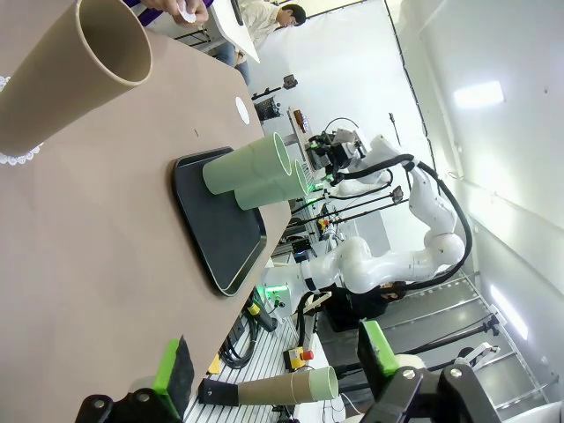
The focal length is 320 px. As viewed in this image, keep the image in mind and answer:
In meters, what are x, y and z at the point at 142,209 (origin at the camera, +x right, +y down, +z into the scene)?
(-0.179, -0.011, 0.399)

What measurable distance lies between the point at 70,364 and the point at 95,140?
0.836 ft

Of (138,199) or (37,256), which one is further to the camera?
(138,199)

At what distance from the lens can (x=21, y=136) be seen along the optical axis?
0.196m

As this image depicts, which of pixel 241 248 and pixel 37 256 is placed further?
pixel 241 248

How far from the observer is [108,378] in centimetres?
25.6

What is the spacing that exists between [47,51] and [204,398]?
645 mm

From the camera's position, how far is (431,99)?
135.09 inches

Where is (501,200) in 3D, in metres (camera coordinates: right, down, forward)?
(2.329, -0.180, 2.743)

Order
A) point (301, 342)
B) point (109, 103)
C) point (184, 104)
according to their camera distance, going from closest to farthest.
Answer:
point (109, 103)
point (184, 104)
point (301, 342)

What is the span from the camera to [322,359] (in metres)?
1.181

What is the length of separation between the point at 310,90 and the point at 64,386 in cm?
345.0

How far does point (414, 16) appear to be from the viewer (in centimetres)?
311.2

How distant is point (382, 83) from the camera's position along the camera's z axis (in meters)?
3.194

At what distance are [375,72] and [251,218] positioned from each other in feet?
10.041

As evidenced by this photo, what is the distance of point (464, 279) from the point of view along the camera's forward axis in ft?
11.889

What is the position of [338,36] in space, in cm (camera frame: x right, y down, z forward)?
(66.7, -196.1, 303.5)

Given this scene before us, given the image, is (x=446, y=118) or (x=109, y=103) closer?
(x=109, y=103)

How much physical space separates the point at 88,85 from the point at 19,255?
0.155 metres

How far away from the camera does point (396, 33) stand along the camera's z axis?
9.864 ft

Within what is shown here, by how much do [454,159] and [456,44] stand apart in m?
1.481

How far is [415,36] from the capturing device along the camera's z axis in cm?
320.4

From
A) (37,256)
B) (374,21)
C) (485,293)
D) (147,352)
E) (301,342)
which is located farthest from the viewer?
(485,293)
